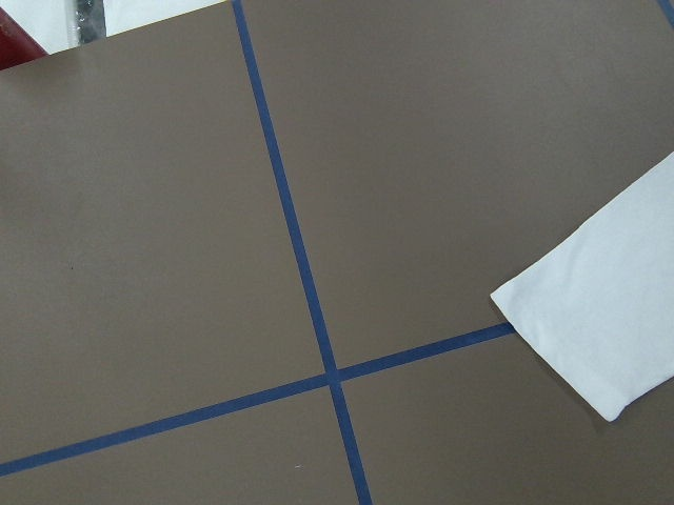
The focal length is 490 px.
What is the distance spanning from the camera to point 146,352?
0.43 meters

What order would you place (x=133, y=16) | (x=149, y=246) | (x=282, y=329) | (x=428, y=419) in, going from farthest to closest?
(x=133, y=16) → (x=149, y=246) → (x=282, y=329) → (x=428, y=419)

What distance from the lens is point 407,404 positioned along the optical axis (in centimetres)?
39.8

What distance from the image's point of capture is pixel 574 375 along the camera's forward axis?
0.39 metres

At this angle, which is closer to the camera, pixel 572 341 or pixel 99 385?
pixel 572 341

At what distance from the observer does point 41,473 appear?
16.13 inches

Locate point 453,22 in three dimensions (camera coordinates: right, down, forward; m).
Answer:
(0.114, -0.229, 0.481)

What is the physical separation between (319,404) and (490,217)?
21.7cm

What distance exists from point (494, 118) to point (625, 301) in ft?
0.64

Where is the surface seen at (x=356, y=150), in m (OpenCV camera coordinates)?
(0.018, -0.097, 0.456)

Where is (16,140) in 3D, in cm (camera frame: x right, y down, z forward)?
(-32.4, -11.6, 49.2)

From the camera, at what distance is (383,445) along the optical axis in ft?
1.28

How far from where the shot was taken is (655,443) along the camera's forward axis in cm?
37.4

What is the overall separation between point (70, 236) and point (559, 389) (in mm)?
452

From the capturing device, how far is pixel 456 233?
429 mm

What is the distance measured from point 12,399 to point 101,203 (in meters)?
0.19

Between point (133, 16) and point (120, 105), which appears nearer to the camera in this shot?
point (120, 105)

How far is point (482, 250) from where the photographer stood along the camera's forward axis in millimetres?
423

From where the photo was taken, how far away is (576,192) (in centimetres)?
42.8

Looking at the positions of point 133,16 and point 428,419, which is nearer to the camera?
point 428,419

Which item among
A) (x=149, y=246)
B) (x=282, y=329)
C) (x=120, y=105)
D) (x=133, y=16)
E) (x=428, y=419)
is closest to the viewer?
(x=428, y=419)

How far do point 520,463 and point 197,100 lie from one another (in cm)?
43.5

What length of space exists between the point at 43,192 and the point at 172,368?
0.22 meters
